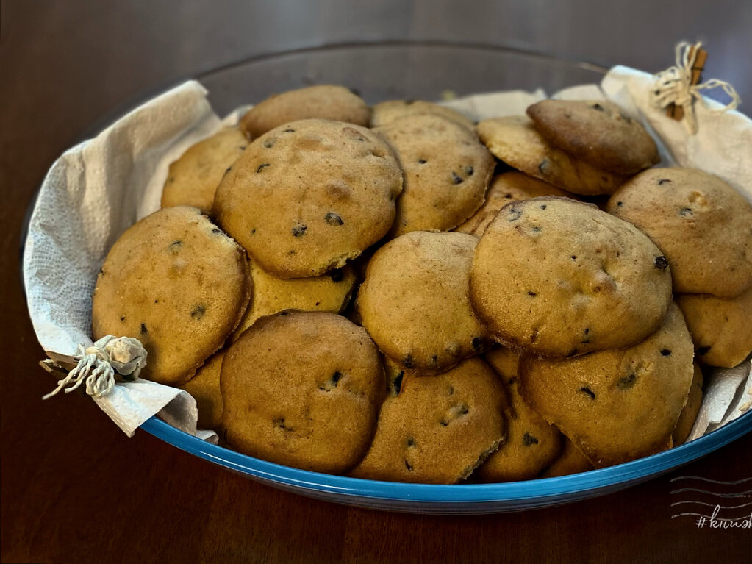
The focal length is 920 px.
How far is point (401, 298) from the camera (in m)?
0.354
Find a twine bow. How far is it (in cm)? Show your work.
Location: (103, 365)
Edges: (43, 396), (142, 346)
Size in pixels = √((142 - 43)² + (396 - 346)²) = 111 px
True size ≈ 4.2 cm
Distance = focal length × true size / size in pixels = 920 × 4.2 / 111 = 34.8 cm
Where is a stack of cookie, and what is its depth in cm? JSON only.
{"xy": [437, 287], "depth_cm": 35.5}
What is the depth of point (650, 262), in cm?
35.4
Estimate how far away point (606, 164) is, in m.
0.402
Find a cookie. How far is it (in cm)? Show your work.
Location: (566, 279)
Edges: (473, 265), (670, 295)
Size in pixels = √((670 - 473)² + (295 - 265)²) = 199 px
True size ≈ 7.5 cm
Distance = focal length × true size / size in pixels = 920 × 7.5 / 199 = 34.7 cm
